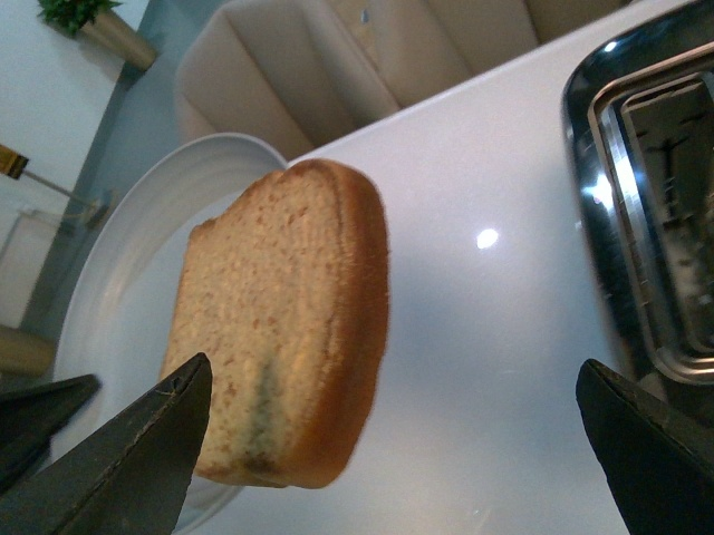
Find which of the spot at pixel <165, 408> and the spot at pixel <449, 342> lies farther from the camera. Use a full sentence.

Between the spot at pixel <449, 342> and the spot at pixel <165, 408>, the one that lies farther from the camera is the spot at pixel <449, 342>.

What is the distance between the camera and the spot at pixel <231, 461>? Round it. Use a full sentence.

The distance from the camera to the spot at pixel <231, 461> is 13 centimetres.

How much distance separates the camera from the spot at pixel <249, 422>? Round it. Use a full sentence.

Seen from the camera, the spot at pixel <249, 422> lies at a depth of 13 centimetres.

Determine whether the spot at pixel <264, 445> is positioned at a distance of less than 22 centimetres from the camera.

Yes.

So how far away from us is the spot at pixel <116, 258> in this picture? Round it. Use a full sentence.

The z-distance from the camera to the spot at pixel <116, 258> is 30 centimetres.

